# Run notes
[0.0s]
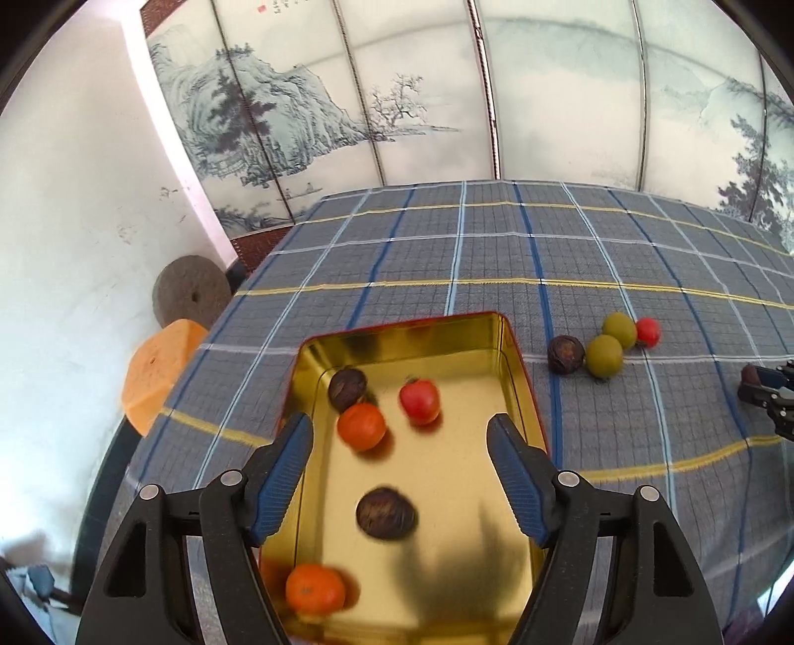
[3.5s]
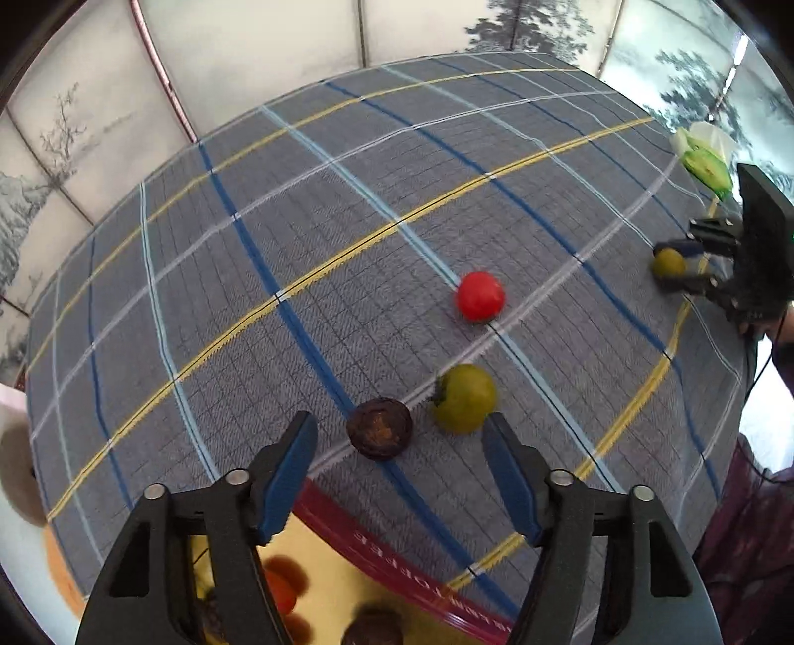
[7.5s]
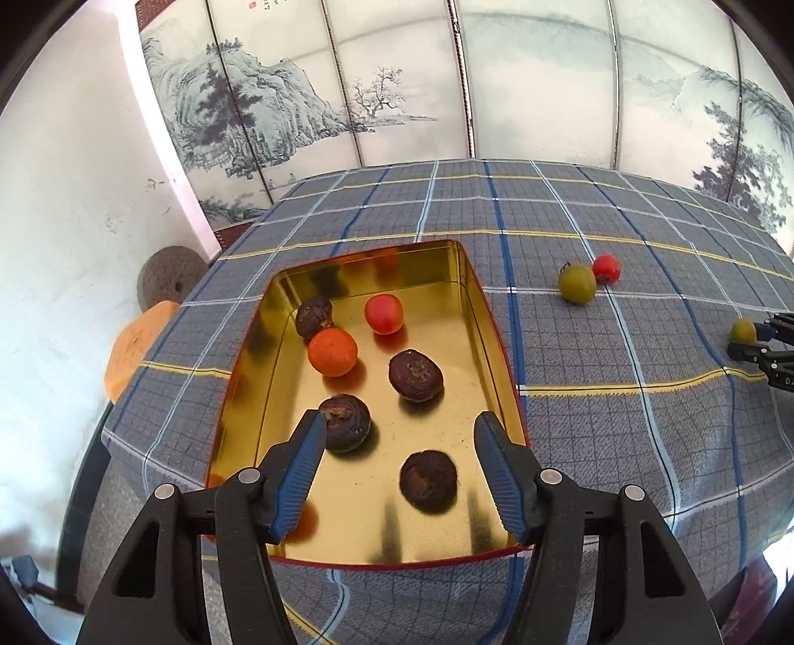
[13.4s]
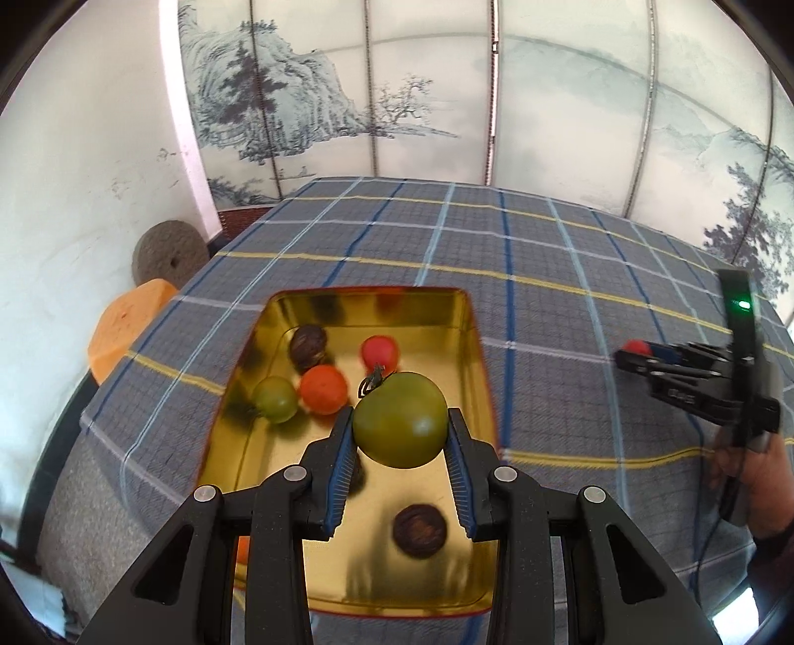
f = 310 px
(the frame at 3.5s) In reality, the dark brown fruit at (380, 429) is 3.4cm wide.
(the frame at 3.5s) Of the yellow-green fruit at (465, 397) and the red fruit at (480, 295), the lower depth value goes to the yellow-green fruit.
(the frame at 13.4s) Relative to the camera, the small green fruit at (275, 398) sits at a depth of 20.6cm.
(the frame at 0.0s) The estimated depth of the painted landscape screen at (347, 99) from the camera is 87.5cm.
